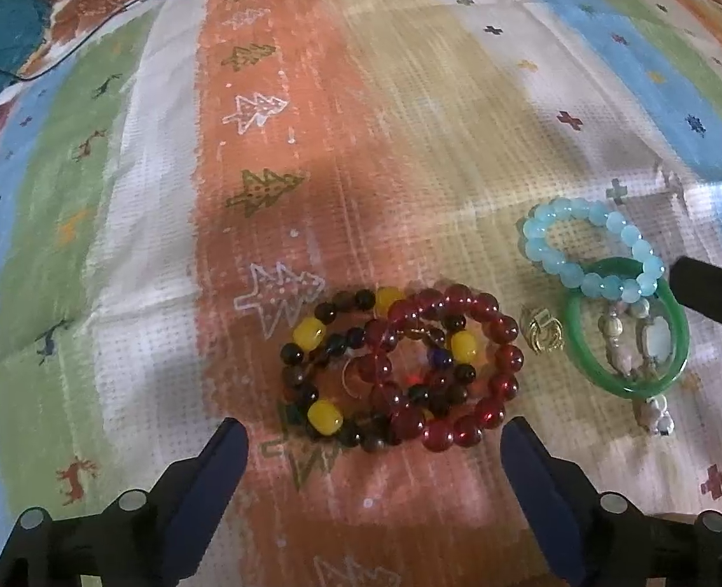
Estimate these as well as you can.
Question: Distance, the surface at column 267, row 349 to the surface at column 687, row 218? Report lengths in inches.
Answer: 10.0 in

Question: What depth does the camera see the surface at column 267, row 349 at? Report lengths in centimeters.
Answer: 17.1 cm

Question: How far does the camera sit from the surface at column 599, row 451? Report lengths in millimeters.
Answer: 143 mm

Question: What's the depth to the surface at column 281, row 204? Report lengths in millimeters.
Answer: 199 mm

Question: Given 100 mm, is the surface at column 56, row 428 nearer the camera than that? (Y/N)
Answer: N

